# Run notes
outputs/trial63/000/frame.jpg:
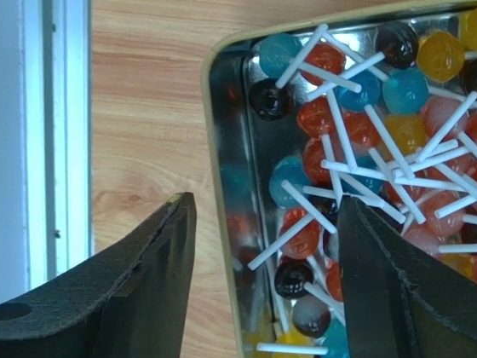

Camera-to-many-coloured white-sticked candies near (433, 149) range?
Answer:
roughly 0.165 m
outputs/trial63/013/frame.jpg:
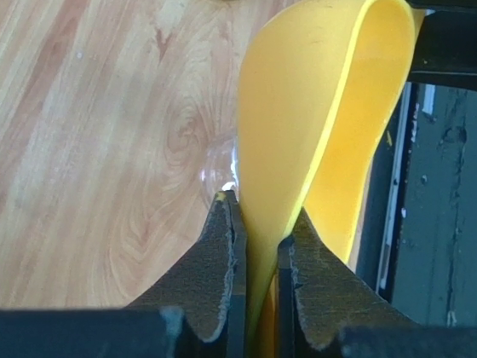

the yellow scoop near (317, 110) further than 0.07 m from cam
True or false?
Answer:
true
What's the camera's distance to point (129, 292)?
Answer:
roughly 0.351 m
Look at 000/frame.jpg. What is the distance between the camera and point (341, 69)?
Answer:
roughly 0.171 m
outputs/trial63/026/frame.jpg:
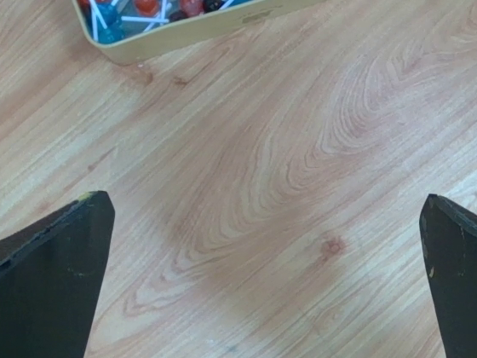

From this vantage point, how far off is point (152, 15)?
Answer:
roughly 0.340 m
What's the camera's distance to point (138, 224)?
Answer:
roughly 0.350 m
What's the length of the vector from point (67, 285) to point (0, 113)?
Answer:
roughly 0.258 m
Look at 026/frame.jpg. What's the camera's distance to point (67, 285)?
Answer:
roughly 0.121 m
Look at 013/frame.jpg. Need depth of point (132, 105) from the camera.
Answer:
roughly 0.375 m
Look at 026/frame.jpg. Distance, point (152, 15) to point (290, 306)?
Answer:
roughly 0.201 m
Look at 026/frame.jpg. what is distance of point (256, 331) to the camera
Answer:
roughly 0.354 m
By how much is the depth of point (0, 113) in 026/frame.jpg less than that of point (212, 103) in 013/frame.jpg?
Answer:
0.059 m
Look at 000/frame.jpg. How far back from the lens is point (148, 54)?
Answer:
roughly 0.202 m
